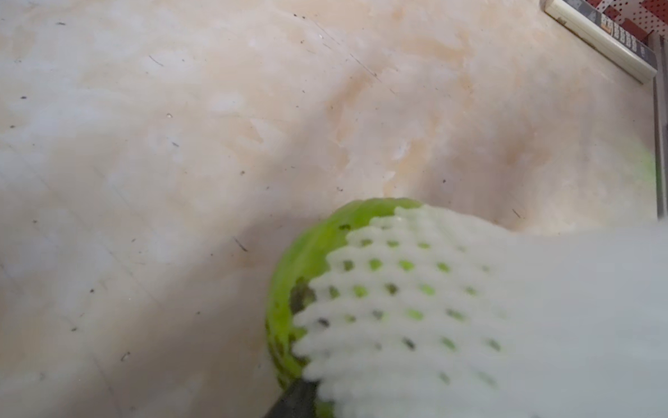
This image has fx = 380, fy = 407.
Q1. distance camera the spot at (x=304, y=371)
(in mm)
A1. roughly 86 mm

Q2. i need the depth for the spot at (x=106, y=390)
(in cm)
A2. roughly 13.6 cm

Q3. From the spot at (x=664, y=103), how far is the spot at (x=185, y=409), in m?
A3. roughly 0.479 m

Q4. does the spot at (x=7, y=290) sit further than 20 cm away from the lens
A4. nope

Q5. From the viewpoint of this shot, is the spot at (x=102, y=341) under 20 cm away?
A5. yep

